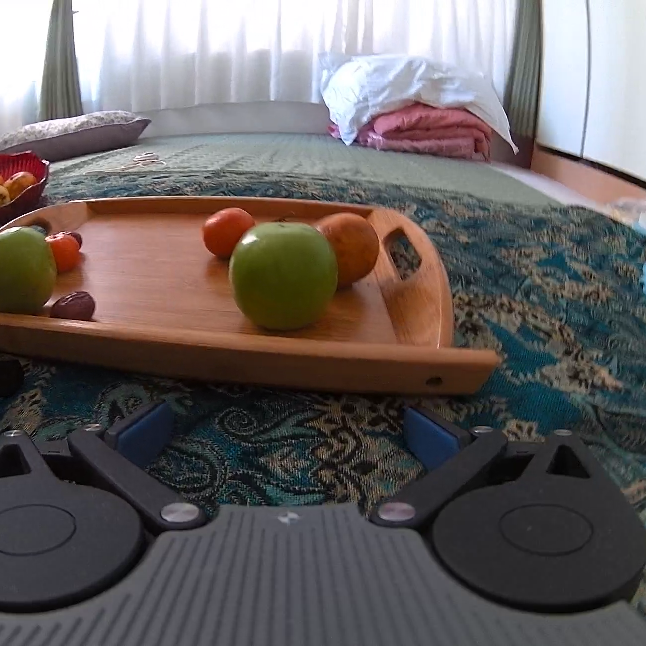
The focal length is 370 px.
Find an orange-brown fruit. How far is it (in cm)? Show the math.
Location: (353, 238)
Edges: (339, 212), (363, 277)
Span in the image = sqrt((363 - 339)**2 + (277 - 212)**2) = 69 px
True span ~ 4.4 cm
Distance from the camera = focal length * true span / span in the image = 370 * 4.4 / 69 = 23.6 cm
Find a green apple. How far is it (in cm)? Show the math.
Location: (284, 268)
Edges: (229, 276), (337, 276)
Span in the image = 337 - 229 = 108 px
True span ~ 5.7 cm
Distance from the camera = focal length * true span / span in the image = 370 * 5.7 / 108 = 19.5 cm
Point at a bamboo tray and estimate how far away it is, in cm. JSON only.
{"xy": [168, 317], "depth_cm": 21.1}
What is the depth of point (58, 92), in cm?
123.7
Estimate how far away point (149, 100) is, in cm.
145.1
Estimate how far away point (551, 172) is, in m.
1.193
